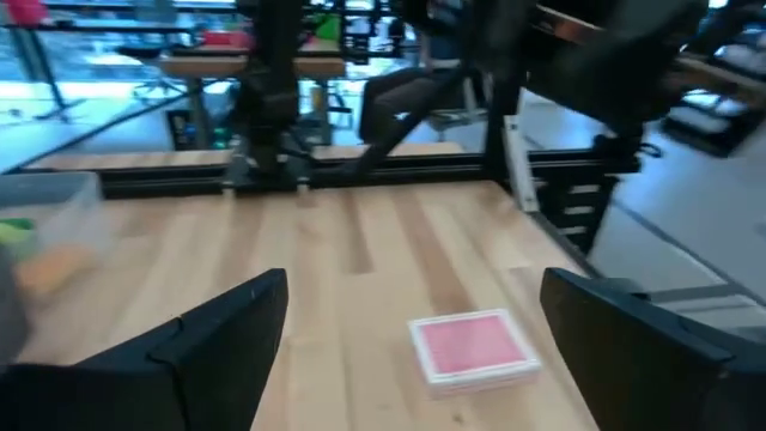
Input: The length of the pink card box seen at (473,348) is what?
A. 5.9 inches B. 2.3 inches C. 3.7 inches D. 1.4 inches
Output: C. 3.7 inches
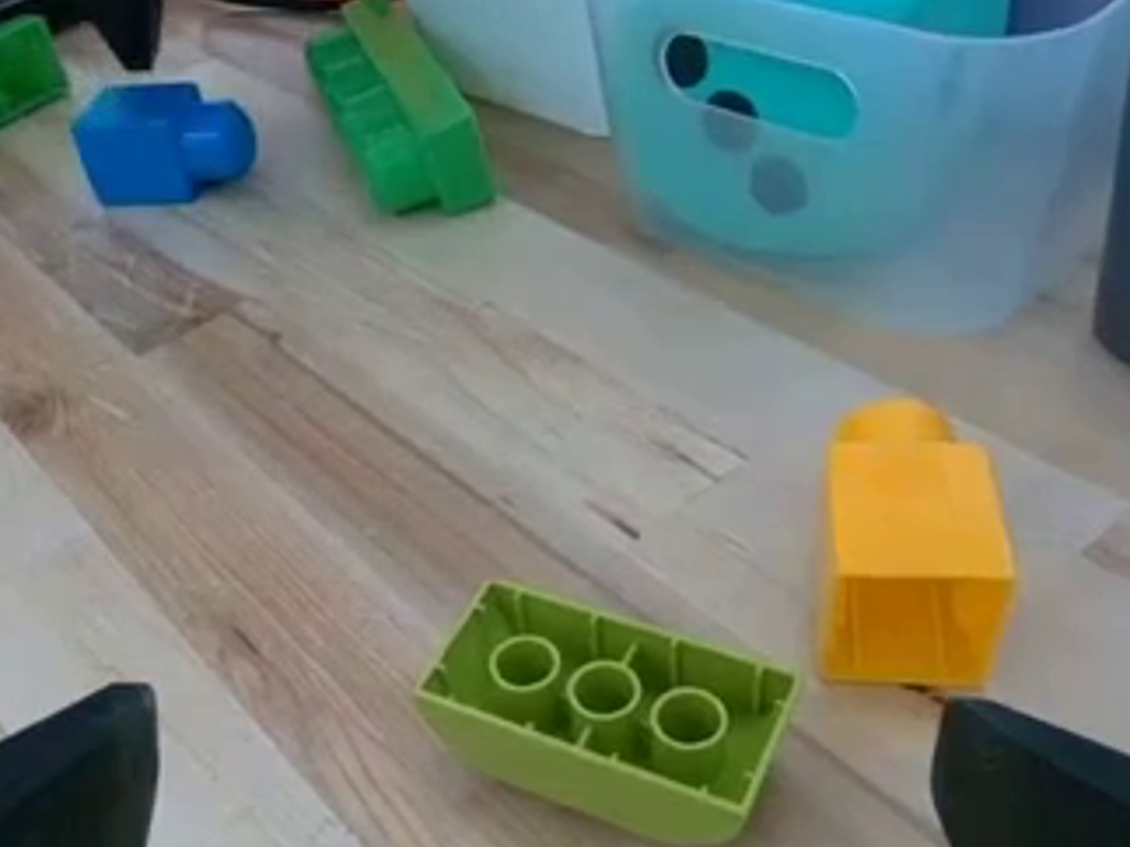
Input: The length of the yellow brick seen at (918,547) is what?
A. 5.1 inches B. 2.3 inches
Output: B. 2.3 inches
